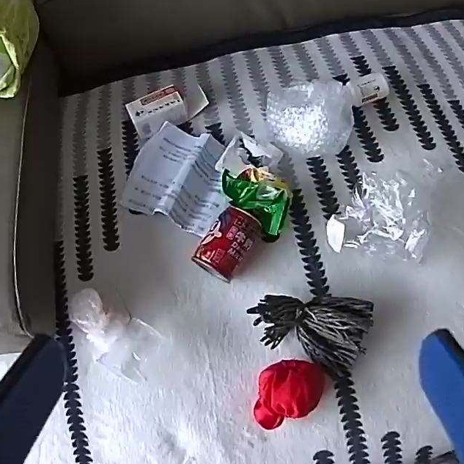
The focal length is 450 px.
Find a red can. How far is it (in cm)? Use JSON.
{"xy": [228, 241], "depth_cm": 59.6}
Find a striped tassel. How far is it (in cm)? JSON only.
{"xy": [323, 329], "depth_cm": 56.4}
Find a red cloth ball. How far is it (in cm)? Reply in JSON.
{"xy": [288, 393], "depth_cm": 50.9}
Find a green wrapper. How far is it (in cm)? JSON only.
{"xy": [257, 197], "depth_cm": 61.4}
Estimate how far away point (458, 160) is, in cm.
68.0
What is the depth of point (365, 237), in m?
0.60
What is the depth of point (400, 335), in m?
0.58
